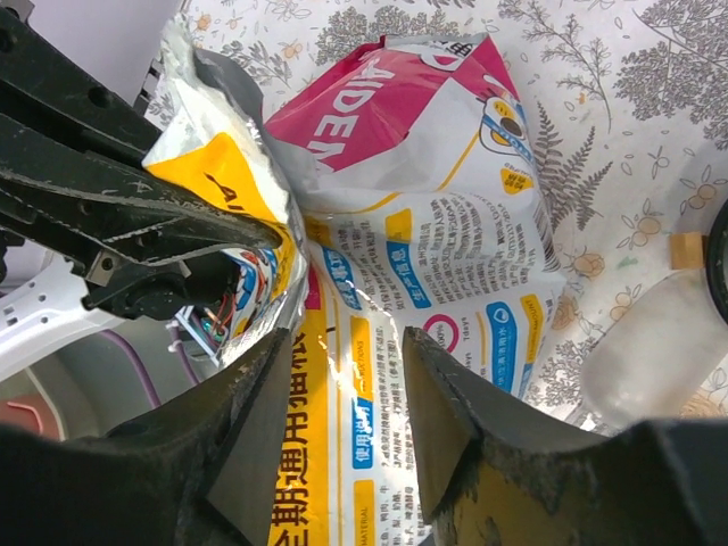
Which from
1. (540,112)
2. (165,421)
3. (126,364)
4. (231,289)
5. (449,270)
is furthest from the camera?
(126,364)

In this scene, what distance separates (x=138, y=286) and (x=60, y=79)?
0.253 meters

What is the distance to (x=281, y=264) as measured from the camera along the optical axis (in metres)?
0.182

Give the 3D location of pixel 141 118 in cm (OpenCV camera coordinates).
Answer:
(-8.5, -5.9, 18.5)

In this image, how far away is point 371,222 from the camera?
18.4 centimetres

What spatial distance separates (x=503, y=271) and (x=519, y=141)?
7.4 centimetres

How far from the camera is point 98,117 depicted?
17.7 centimetres

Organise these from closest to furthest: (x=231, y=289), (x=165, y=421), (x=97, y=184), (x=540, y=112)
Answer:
(x=165, y=421), (x=97, y=184), (x=540, y=112), (x=231, y=289)

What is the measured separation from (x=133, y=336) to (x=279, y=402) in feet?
1.773

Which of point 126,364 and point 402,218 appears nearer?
point 402,218

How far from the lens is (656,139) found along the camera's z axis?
32.6 cm

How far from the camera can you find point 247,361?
0.374 ft

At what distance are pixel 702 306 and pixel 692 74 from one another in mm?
147

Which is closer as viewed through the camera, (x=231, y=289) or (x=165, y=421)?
(x=165, y=421)

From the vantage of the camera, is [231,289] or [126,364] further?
[126,364]

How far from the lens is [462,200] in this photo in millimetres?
205

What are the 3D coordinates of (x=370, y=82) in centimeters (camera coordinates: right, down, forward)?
(0.3, -9.3, 24.0)

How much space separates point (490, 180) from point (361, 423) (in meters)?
0.118

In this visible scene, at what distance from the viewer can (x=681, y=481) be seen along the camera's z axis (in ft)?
0.103

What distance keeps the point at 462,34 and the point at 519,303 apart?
0.258 m

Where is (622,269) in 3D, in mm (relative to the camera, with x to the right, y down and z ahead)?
(175, -3, 337)

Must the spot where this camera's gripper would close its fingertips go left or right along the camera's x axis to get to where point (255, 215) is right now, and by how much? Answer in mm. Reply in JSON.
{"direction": "left", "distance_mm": 33}

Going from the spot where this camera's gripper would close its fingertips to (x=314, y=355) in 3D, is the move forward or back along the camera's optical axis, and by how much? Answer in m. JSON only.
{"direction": "forward", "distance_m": 0.039}

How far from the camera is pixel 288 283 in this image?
169 mm

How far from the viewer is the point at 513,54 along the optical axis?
0.371m

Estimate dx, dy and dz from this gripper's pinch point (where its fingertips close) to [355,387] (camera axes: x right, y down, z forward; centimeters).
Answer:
(0.2, 2.5, 4.3)

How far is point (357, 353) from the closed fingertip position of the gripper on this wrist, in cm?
4.4
